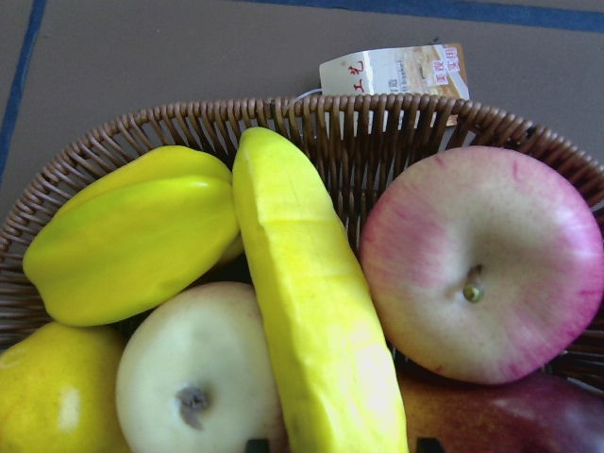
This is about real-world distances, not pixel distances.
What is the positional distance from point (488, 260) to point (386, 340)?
44 millimetres

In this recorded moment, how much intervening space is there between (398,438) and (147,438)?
0.083 meters

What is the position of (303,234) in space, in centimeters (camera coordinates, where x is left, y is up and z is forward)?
(0.0, -0.3, 14.5)

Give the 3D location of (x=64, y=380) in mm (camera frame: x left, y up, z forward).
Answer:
(91, -59, 166)

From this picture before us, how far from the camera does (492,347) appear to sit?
133 millimetres

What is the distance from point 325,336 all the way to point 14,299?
17.5 centimetres

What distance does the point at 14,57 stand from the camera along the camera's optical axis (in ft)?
0.894

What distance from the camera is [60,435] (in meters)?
0.159

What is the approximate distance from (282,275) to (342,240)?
27 mm

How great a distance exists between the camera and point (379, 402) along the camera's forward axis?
0.422ft

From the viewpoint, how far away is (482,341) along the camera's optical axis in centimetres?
13.4

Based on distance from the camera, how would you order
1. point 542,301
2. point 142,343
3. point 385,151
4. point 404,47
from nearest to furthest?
1. point 542,301
2. point 142,343
3. point 385,151
4. point 404,47

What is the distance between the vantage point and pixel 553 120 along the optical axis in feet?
0.682

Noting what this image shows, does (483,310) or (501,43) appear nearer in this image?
(483,310)

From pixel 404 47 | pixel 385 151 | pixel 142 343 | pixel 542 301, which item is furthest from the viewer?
pixel 404 47

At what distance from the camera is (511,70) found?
0.700ft

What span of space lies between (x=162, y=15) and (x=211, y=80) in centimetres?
5.2

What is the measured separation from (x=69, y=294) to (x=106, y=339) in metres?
0.024

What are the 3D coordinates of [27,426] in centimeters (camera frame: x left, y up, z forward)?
(10.0, -7.3, 15.7)

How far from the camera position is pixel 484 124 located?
0.572ft

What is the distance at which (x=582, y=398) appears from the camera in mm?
148

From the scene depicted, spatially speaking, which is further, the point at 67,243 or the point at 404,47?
the point at 404,47

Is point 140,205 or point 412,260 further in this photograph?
point 140,205
